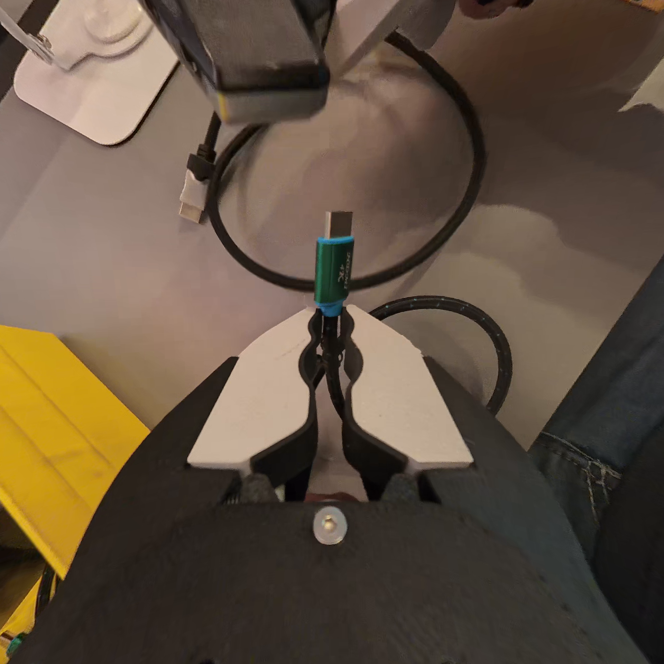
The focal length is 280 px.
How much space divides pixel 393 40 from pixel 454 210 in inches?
5.88

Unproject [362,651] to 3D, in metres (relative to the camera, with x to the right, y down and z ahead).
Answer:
(0.004, 0.042, 0.037)

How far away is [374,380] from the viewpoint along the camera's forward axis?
3.33 inches

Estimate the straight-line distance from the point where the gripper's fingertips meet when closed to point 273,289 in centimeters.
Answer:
9.1

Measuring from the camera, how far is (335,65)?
0.122 m

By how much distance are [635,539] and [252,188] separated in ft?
1.114

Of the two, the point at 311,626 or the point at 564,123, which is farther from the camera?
the point at 564,123

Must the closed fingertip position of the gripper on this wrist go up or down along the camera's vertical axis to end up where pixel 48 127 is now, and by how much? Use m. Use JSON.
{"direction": "up", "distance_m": 0.192}

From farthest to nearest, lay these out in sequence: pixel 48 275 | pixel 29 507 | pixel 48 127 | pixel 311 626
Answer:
1. pixel 48 127
2. pixel 48 275
3. pixel 29 507
4. pixel 311 626

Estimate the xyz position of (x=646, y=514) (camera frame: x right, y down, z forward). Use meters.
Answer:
(0.176, 0.102, 0.155)

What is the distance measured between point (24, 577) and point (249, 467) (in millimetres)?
282

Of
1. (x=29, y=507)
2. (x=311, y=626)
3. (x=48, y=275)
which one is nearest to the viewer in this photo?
(x=311, y=626)

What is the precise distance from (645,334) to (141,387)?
15.00 inches

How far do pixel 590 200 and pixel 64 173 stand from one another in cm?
43.9

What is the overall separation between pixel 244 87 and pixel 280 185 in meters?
0.152

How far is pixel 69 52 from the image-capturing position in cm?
27.1

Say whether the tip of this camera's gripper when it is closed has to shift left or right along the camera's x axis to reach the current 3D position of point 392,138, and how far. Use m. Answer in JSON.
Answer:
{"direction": "right", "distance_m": 0.047}

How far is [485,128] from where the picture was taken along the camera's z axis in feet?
0.670

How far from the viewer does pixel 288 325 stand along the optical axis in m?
0.110

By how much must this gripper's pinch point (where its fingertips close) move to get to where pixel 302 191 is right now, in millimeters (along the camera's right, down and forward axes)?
(-24, -103, 81)

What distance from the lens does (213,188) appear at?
0.745ft

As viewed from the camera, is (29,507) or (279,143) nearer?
(29,507)

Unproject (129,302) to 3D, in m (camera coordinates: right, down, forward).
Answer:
(-0.173, -0.026, 0.238)

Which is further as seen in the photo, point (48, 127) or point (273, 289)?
point (48, 127)

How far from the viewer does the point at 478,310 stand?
0.149 m

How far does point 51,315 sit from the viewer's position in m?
0.249

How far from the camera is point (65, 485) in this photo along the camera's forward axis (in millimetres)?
136
